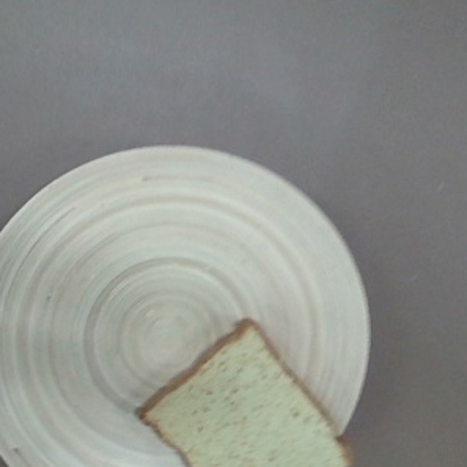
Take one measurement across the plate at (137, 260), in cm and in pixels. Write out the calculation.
True span ≈ 30.2 cm
Edges: (8, 465), (315, 205)
Span in the image = sqrt((315 - 8)^2 + (465 - 205)^2) = 402 px
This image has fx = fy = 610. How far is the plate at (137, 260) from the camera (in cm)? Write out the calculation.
Distance from the camera = focal length * true span / span in the image = 610 * 30.2 / 402 = 45.8 cm
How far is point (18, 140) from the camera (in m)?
0.450
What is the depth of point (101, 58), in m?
0.442
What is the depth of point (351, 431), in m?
0.514
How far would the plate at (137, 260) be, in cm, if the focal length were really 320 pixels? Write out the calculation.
Distance from the camera = focal length * true span / span in the image = 320 * 30.2 / 402 = 24.0 cm
